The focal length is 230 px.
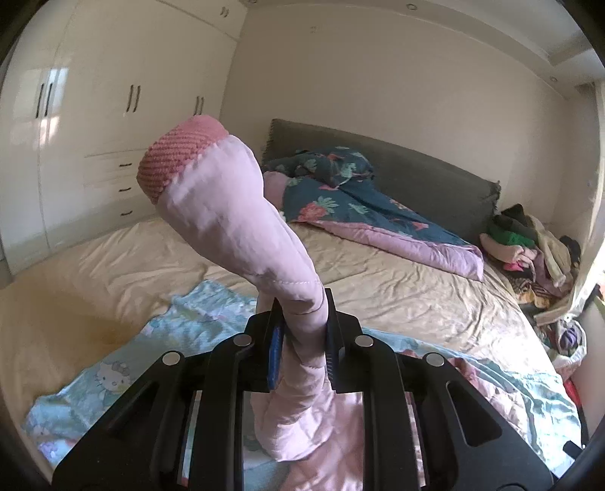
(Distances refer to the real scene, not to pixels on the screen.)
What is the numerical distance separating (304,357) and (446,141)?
227.6cm

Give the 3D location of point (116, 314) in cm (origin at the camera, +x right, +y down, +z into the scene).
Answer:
(-43.7, 17.6, 39.8)

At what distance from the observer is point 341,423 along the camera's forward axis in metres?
0.292

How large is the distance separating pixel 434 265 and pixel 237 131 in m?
2.245

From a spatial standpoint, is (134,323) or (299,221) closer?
(134,323)

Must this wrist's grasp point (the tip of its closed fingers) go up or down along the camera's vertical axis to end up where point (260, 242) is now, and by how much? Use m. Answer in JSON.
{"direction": "up", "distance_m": 0.034}

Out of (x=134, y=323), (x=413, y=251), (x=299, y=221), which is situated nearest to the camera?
(x=134, y=323)

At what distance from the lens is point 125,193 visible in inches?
57.92

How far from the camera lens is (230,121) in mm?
2244

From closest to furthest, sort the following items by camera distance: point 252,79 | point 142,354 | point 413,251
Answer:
point 142,354 < point 413,251 < point 252,79

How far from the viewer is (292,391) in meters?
0.104

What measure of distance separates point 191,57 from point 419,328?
2.568 metres

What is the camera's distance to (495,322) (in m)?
0.671

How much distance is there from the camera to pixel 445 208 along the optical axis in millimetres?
1652

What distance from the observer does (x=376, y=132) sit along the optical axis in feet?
6.150

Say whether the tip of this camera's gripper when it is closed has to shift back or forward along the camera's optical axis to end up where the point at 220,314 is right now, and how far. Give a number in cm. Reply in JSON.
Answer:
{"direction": "forward", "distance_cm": 38.5}

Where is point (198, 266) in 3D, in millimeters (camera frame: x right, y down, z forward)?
(-332, 84, 693)

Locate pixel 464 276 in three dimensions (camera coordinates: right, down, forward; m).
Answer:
(0.874, 0.196, 1.023)

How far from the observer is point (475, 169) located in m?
1.655

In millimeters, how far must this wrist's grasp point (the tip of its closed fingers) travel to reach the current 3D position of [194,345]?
401

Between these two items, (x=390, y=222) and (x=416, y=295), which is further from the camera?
(x=390, y=222)

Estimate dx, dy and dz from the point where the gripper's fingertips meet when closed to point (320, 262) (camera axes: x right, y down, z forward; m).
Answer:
(0.071, 0.051, 0.774)

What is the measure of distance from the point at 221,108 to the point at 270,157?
1038mm

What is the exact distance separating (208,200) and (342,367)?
0.066 meters

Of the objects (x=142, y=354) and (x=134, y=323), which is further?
(x=134, y=323)

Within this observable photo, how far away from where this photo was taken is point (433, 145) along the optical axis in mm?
1744

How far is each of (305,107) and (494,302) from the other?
2161mm
